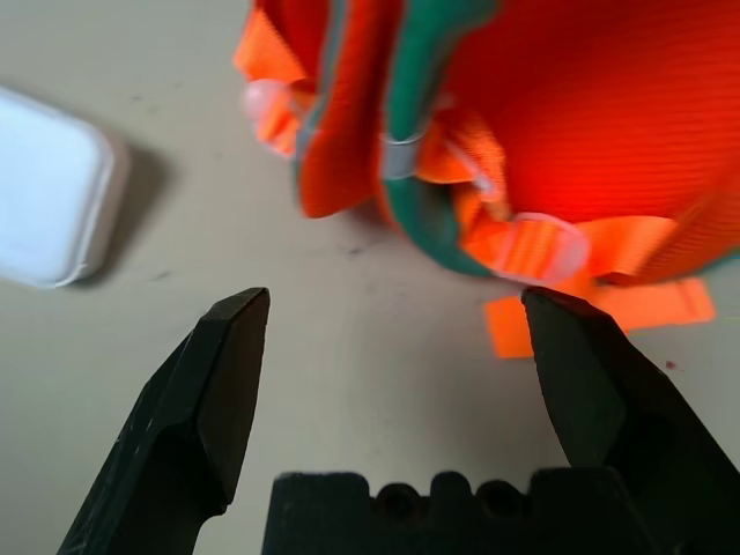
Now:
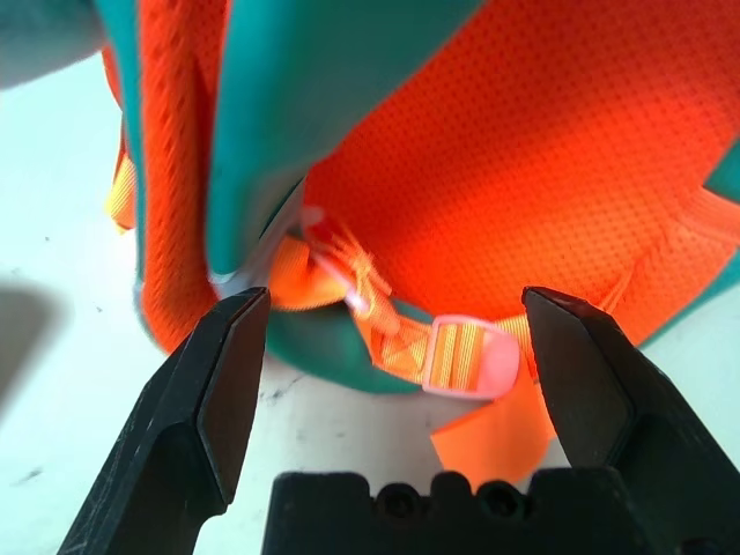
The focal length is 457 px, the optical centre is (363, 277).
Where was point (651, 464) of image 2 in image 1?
on the gripper
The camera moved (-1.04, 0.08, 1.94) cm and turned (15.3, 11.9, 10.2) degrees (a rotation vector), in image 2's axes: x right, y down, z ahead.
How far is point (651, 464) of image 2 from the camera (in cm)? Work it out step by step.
In image 1: it moves with the camera, so can't triangulate
Estimated depth ≈ 7.5 cm
